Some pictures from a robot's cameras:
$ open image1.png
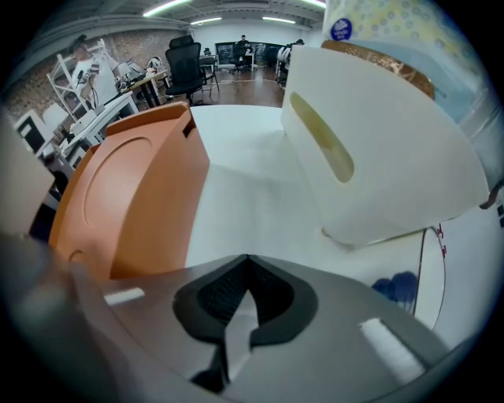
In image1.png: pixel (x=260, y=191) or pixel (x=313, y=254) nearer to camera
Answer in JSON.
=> {"value": "pixel (x=313, y=254)"}
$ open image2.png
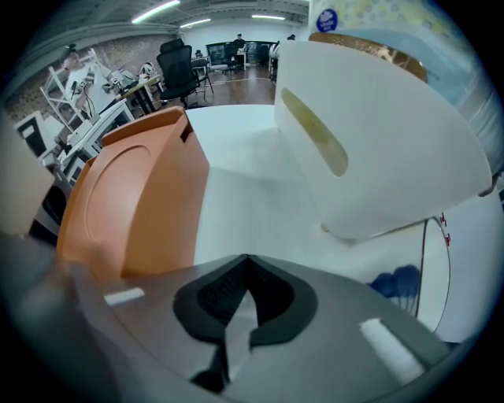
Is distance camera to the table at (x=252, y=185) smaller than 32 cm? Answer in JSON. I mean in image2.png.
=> {"value": true}
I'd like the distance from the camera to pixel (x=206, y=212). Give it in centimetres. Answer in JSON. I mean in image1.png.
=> {"value_cm": 12.0}
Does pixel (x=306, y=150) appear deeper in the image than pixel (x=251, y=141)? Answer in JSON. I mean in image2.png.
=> {"value": false}
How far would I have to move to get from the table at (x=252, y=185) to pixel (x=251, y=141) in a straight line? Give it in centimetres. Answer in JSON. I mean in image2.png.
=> {"value_cm": 7.8}
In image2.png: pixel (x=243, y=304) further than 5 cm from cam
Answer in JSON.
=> {"value": true}
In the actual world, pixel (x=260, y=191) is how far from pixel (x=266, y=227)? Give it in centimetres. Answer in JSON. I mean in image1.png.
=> {"value_cm": 4.1}
